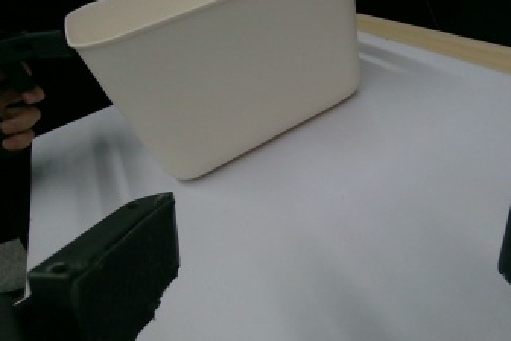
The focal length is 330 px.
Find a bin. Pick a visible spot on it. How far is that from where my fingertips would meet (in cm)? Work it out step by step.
Where the fingertips would meet: pixel (331, 198), depth ≈ 11.2 cm
Bin: pixel (219, 81), depth ≈ 28.1 cm
Forward = object depth − fingertip depth = 28.1 − 11.2 = 16.9 cm
Right of the fingertips ≈ -8.1 cm
Down from the fingertips ≈ -9.0 cm
Straight-line distance = √(forward² + right² + down²) = √(16.9² + (-8.1)² + (-9.0)²) = 20.8 cm
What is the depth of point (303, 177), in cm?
30.4
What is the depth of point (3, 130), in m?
0.34
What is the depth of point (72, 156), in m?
0.42
